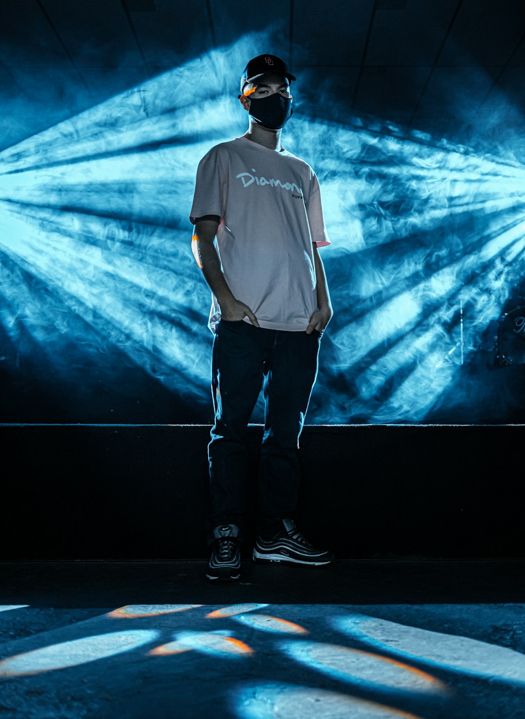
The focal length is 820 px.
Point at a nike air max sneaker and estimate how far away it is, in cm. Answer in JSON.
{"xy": [289, 548], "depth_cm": 273.1}
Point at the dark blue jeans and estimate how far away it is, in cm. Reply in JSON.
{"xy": [282, 419], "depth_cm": 279.6}
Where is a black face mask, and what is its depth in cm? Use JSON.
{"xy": [271, 111], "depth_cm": 288.9}
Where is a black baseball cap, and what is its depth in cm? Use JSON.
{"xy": [264, 68], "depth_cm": 289.1}
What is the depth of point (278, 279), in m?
2.80
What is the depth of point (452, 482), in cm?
297.4
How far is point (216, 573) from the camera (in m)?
2.56
